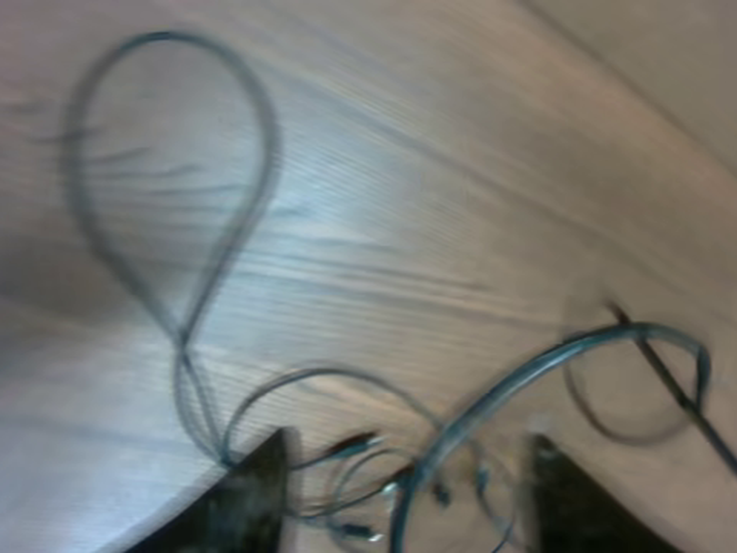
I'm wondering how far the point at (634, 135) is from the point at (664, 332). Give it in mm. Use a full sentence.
The distance from the point at (664, 332) to the point at (634, 135) is 235 mm.

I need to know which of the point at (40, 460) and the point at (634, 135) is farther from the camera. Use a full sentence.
Looking at the point at (40, 460) and the point at (634, 135), the one further back is the point at (634, 135).

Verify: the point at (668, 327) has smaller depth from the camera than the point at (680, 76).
no

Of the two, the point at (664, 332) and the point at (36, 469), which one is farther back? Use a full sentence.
Checking the point at (664, 332) against the point at (36, 469), the farther from the camera turns out to be the point at (664, 332).

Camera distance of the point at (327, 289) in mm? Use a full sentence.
In this image, the depth of the point at (327, 289) is roughly 407 mm.

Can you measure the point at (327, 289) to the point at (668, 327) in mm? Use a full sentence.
The direct distance between the point at (327, 289) and the point at (668, 327) works out to 428 mm.

